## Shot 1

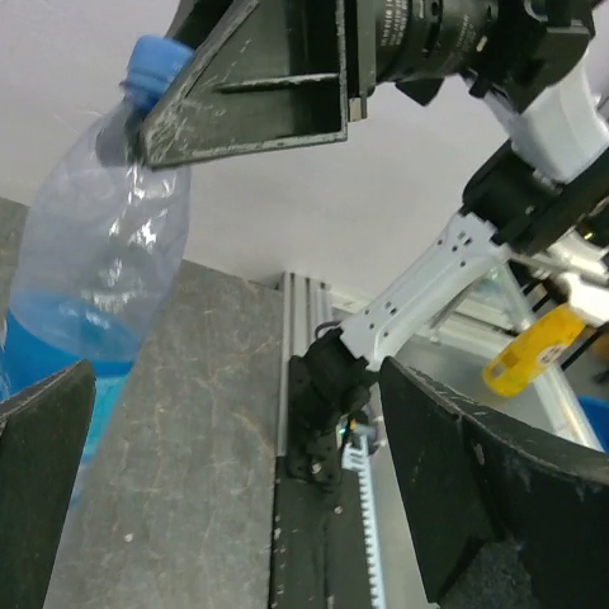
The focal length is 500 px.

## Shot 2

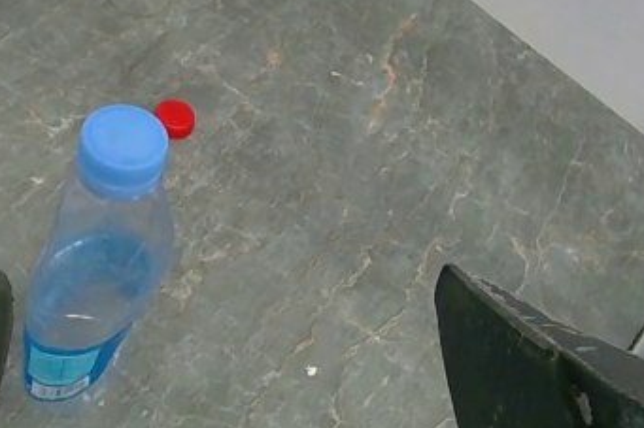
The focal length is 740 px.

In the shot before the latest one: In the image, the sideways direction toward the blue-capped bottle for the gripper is left.
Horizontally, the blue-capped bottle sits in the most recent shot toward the left.
